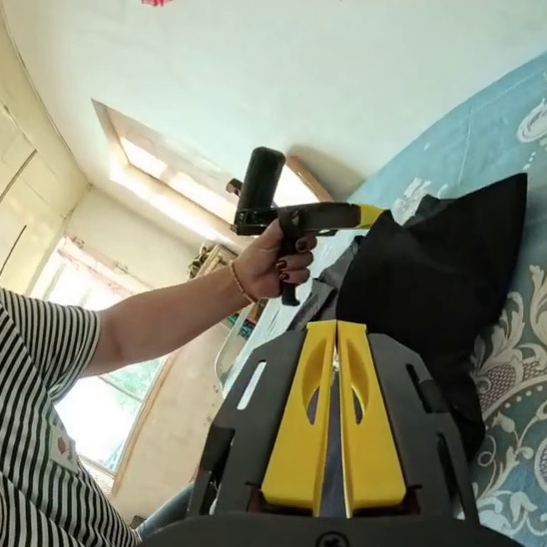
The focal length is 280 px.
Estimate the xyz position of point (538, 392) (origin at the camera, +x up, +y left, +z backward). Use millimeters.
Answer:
(-51, -124, -83)

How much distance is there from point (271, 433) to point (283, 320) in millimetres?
664

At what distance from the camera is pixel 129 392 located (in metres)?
2.587

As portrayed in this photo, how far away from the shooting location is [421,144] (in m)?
0.511

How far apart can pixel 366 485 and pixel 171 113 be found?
1.335 m

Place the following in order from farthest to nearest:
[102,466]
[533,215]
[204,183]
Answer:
[102,466]
[204,183]
[533,215]

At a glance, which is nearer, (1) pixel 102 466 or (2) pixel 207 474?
(2) pixel 207 474

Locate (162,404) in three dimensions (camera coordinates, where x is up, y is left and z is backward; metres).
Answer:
(-1.233, 1.166, -2.516)

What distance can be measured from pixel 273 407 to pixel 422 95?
675 mm

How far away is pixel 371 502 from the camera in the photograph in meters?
0.046

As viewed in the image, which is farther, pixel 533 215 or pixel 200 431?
pixel 200 431

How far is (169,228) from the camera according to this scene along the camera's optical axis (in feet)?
8.768

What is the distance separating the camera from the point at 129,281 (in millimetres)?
2594

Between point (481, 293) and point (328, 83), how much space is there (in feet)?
2.229

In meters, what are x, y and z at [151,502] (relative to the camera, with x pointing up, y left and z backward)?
(-2.327, 1.490, -2.255)

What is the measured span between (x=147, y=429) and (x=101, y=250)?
1825 millimetres

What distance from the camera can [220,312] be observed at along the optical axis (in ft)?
1.233

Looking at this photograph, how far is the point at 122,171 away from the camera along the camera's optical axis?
1953 mm

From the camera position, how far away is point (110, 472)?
7.541 ft

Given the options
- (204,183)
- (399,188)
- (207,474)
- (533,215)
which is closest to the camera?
(207,474)

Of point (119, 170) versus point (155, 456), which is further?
point (155, 456)

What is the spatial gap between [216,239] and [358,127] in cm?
168.0

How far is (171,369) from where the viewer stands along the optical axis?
2.577m
